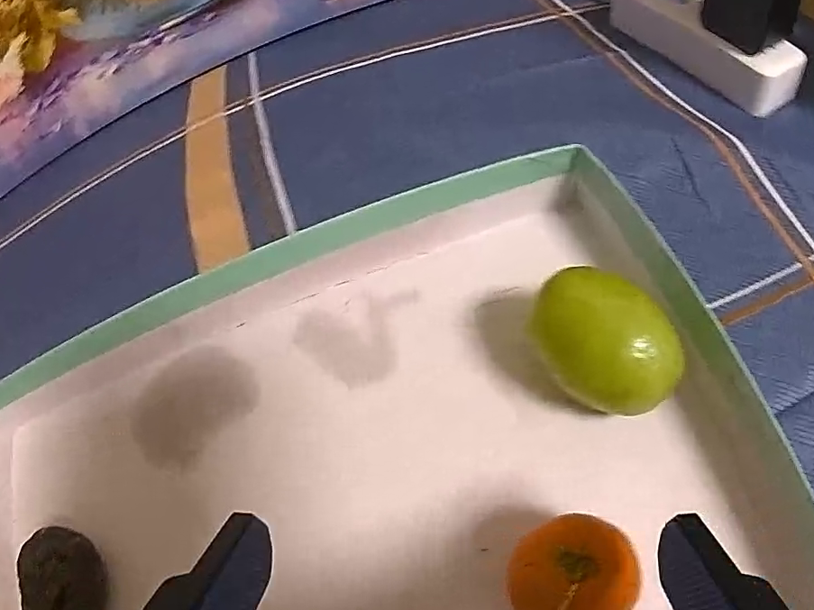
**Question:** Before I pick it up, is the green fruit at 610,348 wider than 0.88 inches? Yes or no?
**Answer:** Yes

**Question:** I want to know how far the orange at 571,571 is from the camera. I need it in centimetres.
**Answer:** 12.8 centimetres or so.

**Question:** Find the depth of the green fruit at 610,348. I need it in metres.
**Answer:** I'd say 0.152 metres.

